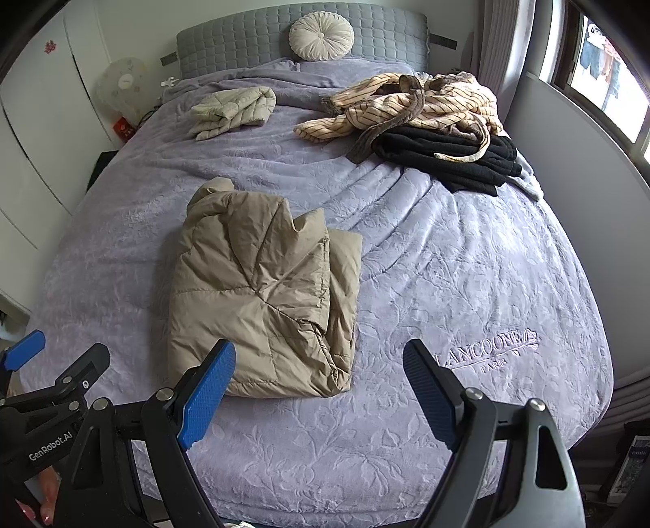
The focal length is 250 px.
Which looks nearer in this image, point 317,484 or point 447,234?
point 317,484

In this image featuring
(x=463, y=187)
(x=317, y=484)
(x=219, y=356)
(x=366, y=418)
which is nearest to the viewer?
(x=219, y=356)

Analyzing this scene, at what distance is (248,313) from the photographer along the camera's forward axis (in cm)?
29.3

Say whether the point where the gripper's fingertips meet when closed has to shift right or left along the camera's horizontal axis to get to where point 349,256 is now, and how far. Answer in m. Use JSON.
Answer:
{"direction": "right", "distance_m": 0.042}

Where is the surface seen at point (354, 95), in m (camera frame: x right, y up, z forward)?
(0.123, 0.606, 0.670)

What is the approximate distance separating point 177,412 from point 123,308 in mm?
515

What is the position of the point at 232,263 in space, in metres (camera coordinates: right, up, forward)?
(-0.115, 0.017, 0.320)

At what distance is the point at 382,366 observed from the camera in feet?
1.152

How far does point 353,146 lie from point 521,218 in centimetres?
51.6

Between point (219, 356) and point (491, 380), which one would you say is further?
point (491, 380)

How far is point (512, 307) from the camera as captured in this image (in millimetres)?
376

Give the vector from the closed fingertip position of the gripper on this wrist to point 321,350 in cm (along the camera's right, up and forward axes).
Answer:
(0.3, -5.4, 16.4)

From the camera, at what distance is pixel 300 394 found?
27.2 cm

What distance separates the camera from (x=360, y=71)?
101.1 cm

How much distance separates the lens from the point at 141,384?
32.9 centimetres

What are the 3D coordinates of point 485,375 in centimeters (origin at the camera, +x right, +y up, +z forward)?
(27.4, -16.3, 31.5)

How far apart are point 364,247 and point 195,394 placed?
410mm

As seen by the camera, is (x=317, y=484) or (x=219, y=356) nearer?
(x=219, y=356)

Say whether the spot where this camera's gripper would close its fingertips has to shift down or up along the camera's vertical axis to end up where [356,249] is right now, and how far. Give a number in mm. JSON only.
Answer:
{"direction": "up", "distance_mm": 74}

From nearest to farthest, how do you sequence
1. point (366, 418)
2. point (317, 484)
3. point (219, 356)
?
point (219, 356)
point (317, 484)
point (366, 418)

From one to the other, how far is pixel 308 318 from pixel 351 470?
22.0 cm

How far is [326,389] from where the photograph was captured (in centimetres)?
27.2

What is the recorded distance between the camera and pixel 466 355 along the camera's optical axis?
343 millimetres

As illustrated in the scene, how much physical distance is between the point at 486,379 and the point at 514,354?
85mm

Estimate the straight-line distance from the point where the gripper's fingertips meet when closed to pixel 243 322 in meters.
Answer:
0.183

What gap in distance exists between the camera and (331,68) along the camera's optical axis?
101.6 centimetres

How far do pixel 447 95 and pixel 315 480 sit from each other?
0.875m
